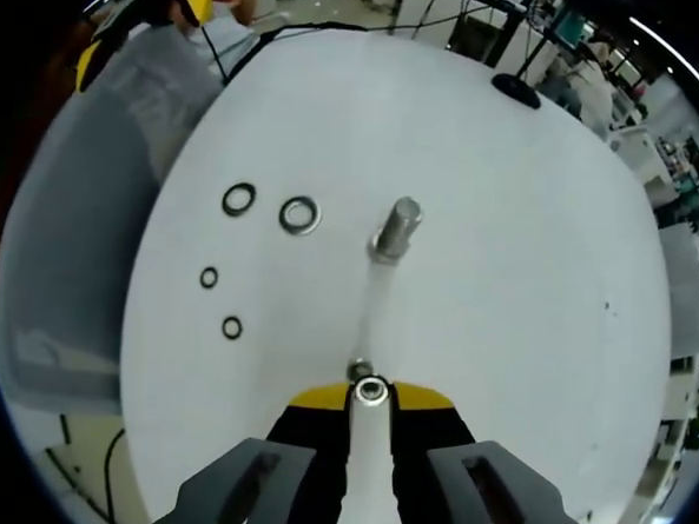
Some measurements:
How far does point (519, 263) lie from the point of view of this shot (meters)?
The camera is 0.21 meters from point (519, 263).
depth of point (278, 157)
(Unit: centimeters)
Its depth is about 23 centimeters.
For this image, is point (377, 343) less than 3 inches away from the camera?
No.
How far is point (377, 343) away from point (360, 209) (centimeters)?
Around 11 centimeters, point to point.
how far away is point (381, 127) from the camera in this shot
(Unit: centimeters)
Roughly 25 centimeters.
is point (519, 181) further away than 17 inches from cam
No.
